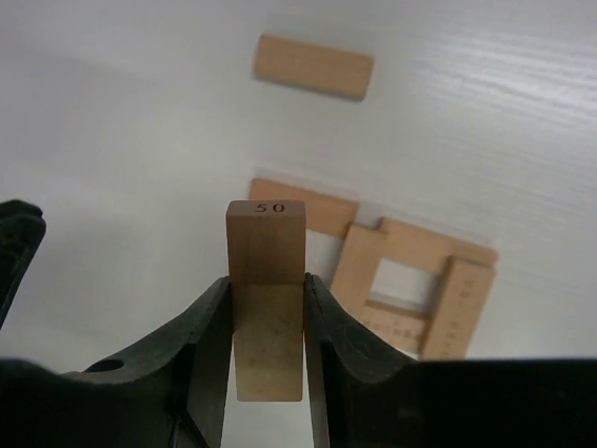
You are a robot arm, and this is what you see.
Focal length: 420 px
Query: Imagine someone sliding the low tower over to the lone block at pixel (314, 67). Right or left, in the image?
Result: left
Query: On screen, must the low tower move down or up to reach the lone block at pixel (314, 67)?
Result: up
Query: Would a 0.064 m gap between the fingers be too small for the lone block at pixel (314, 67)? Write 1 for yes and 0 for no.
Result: 0
